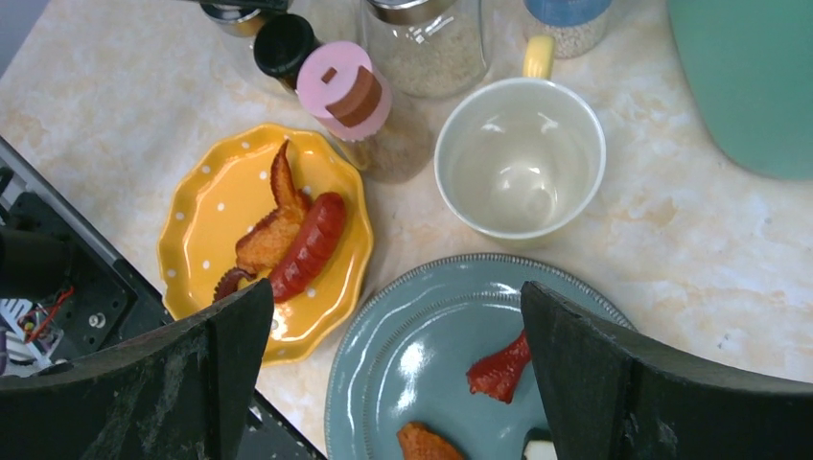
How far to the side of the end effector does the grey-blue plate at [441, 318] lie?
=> 2.8 cm to the right
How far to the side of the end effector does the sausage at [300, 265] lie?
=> 7.3 cm to the left
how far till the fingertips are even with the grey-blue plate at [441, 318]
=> 6.0 cm
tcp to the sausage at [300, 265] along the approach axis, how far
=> 9.5 cm
